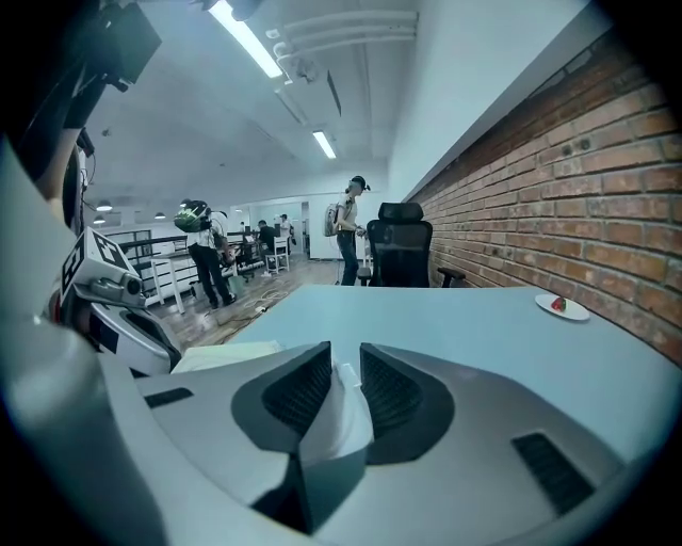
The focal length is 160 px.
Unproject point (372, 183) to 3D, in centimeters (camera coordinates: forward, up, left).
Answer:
(430.4, 244.4, -80.6)

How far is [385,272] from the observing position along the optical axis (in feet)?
4.029

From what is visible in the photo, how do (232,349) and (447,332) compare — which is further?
(447,332)

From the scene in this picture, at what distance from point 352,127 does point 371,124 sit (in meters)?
0.426

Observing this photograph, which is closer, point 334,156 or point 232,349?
point 232,349

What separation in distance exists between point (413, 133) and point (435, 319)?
199.8cm

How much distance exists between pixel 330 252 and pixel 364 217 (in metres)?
1.469

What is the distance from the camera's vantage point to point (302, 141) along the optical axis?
133.90 inches

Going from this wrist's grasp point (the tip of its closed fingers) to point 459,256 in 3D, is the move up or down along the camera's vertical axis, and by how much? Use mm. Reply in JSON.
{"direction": "up", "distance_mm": 135}

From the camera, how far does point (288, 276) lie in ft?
11.024

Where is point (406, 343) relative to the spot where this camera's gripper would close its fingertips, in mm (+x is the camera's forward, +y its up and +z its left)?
(112, -59, -99)

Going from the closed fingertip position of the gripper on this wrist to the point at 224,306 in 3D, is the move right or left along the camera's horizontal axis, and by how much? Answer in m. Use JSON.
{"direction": "left", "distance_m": 1.672}

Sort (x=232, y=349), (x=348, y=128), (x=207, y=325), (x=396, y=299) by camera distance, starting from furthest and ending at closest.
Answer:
(x=348, y=128), (x=207, y=325), (x=396, y=299), (x=232, y=349)

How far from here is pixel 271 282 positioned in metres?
3.023

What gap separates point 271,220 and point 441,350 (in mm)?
5667

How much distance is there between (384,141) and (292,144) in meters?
2.343

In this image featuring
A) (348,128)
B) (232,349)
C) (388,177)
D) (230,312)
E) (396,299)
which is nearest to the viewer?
(232,349)

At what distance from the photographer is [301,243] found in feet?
16.834

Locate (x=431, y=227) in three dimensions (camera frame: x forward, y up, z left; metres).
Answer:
(1.175, 0.327, -0.690)

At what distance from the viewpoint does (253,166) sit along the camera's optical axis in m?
4.308

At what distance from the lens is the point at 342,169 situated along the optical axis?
4317 mm

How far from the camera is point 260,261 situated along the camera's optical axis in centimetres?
395.2

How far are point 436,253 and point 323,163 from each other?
14.650 ft

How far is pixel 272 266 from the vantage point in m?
3.907

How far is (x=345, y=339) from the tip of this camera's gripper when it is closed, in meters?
0.142

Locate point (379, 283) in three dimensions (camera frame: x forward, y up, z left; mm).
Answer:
(1243, -114, -278)

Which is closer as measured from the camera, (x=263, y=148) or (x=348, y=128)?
(x=348, y=128)
